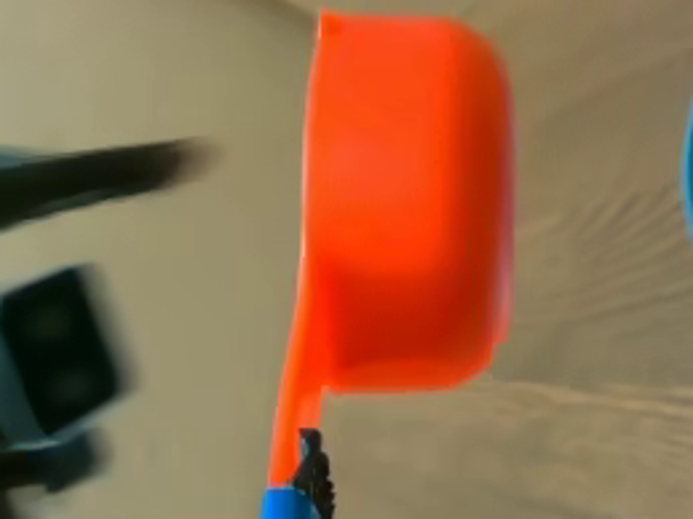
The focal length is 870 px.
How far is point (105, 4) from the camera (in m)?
0.970
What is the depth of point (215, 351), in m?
1.028
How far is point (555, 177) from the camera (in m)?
0.622
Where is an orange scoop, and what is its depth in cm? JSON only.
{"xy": [402, 314], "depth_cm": 11.1}
